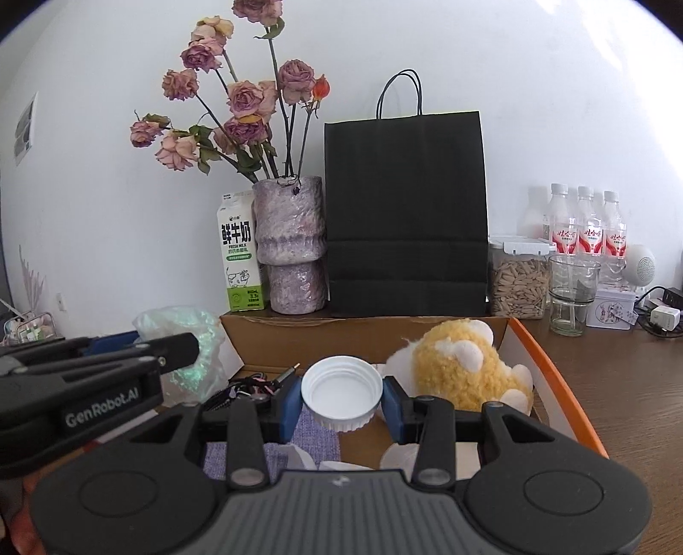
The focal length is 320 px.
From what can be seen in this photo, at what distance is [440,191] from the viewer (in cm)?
43.4

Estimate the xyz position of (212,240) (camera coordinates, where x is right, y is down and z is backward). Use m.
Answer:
(-0.306, -0.159, -0.696)

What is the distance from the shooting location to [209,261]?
28.15 inches

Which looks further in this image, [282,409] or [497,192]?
[497,192]

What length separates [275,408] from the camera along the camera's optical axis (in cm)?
9.8

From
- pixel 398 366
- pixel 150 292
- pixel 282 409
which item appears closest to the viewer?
pixel 282 409

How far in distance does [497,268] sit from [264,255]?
388 millimetres

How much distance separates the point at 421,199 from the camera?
44.9 centimetres

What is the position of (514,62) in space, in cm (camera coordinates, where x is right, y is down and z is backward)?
(32.6, -46.5, -39.5)

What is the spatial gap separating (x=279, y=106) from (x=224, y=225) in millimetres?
246

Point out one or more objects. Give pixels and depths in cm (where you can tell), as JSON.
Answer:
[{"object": "white plastic lid", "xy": [342, 395], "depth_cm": 13.5}, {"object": "plush toy", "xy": [465, 367], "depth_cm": 18.8}, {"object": "woven purple-grey cloth", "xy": [316, 431]}, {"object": "wooden desk", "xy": [619, 384]}, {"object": "open cardboard box", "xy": [372, 342], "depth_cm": 32.7}]

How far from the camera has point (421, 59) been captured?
447mm

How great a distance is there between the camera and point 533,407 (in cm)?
19.7

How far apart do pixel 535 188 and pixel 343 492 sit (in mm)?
609

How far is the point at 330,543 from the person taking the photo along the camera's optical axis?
39 millimetres

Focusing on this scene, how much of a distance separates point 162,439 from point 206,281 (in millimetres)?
729

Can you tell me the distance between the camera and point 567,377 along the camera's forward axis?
11.43 inches

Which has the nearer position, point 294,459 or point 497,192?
point 294,459
